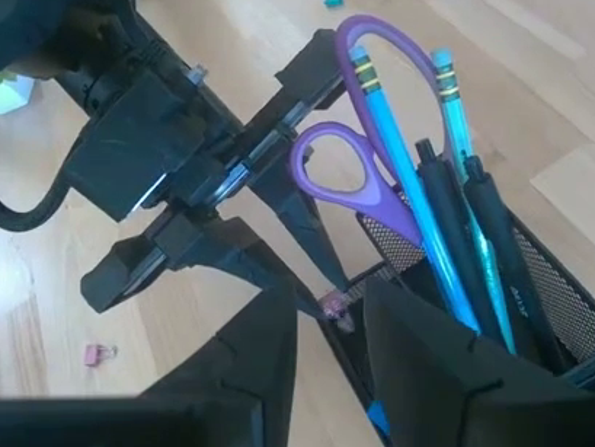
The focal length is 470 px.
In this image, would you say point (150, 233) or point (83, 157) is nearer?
point (83, 157)

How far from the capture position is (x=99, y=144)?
16.6 cm

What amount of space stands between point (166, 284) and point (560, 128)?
29.8 cm

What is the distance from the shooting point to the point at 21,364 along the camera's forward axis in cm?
38.4

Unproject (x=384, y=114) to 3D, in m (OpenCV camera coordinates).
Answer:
(0.036, -0.045, 0.193)

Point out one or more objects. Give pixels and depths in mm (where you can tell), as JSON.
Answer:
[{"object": "pink clip", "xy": [96, 353], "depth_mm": 361}, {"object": "purple-handled scissors", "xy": [342, 147]}]

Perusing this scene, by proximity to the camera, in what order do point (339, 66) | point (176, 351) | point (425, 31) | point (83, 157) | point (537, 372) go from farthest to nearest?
1. point (425, 31)
2. point (176, 351)
3. point (339, 66)
4. point (83, 157)
5. point (537, 372)

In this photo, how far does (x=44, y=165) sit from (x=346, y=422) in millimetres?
409

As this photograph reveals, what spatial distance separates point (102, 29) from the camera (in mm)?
196

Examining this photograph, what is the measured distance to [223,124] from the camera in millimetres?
207

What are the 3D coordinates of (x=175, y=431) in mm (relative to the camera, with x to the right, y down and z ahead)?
(-9, 15, 35)

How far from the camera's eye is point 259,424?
2.21 inches

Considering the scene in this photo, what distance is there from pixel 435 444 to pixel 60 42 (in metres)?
0.194

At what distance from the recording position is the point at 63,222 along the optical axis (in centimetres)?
44.3

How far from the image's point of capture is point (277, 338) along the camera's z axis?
0.238ft

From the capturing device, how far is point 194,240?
21.6cm

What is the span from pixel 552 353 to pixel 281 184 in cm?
14.9

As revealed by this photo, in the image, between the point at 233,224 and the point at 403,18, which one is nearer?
the point at 233,224
